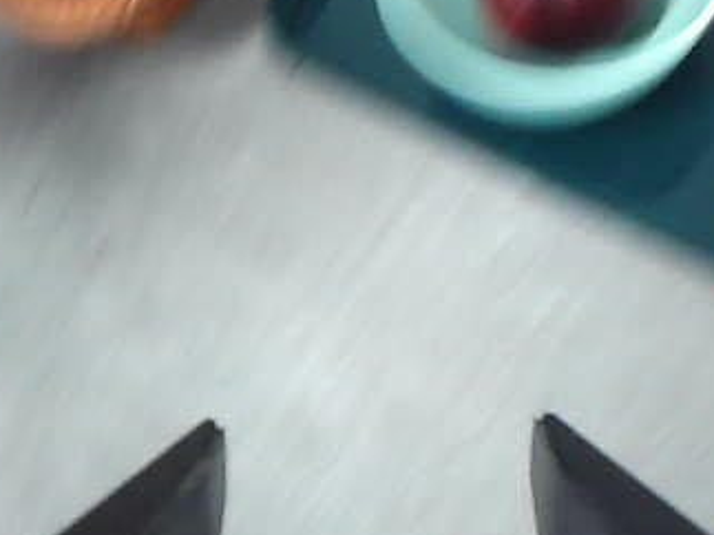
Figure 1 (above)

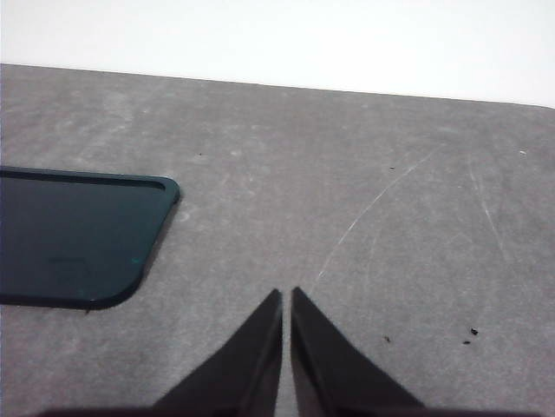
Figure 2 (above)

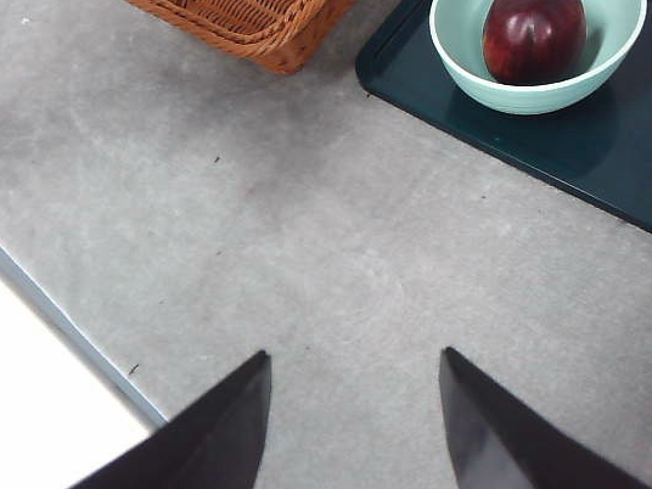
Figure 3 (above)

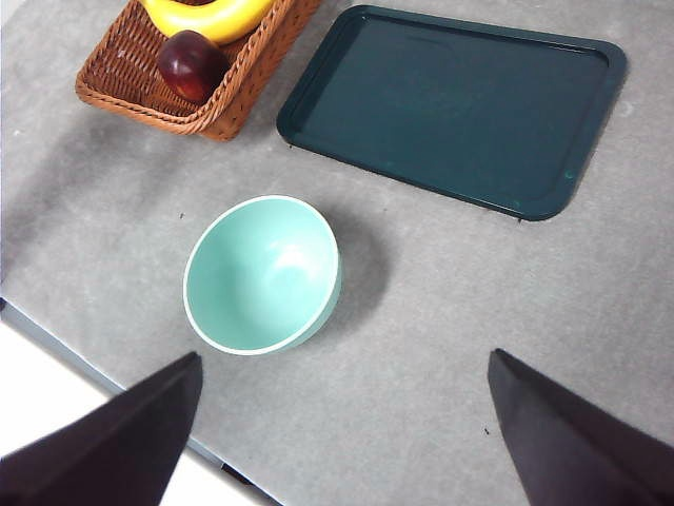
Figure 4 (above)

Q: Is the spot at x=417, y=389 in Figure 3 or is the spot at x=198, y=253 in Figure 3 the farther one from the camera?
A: The spot at x=198, y=253 in Figure 3
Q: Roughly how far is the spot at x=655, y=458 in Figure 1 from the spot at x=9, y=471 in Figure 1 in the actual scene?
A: 23.2 centimeters
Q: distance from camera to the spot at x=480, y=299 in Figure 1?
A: 35.8 centimeters
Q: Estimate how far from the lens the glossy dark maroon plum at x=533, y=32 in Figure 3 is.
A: 31.2 centimeters
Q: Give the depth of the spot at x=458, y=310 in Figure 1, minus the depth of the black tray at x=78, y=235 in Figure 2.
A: 4.8 centimeters
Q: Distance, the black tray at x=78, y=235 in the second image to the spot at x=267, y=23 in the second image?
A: 46.1 centimeters
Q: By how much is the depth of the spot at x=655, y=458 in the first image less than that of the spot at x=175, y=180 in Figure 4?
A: 14.3 centimeters
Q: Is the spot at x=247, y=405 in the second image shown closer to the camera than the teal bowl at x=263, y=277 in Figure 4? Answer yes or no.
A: Yes
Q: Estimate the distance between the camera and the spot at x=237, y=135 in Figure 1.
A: 40.4 centimeters
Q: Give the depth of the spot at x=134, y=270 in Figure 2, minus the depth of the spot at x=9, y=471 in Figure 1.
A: -10.1 centimeters
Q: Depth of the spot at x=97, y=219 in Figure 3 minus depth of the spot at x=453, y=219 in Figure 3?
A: 8.3 centimeters
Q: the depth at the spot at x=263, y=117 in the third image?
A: 41.7 centimeters
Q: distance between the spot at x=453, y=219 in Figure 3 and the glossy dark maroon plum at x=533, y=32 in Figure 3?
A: 11.8 centimeters
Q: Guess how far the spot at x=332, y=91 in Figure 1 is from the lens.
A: 40.1 centimeters
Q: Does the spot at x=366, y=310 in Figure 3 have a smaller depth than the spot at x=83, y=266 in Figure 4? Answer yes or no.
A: Yes
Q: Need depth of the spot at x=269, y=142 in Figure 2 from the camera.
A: 48.9 centimeters
